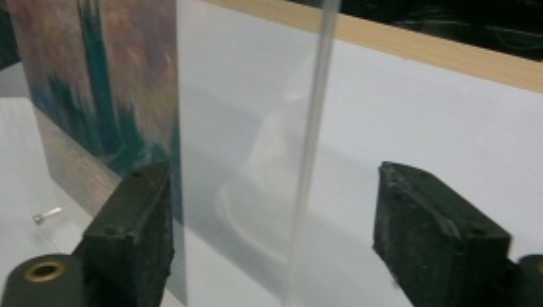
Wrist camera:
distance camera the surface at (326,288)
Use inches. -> Approx. 10.6 in.
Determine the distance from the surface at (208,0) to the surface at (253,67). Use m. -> Approx. 0.022 m.
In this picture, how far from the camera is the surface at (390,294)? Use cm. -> Approx. 26.5 cm.
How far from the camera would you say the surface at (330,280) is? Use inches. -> Approx. 10.8 in.
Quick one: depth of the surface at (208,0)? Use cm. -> Approx. 11.3 cm.
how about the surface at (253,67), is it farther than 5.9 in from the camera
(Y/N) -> N.
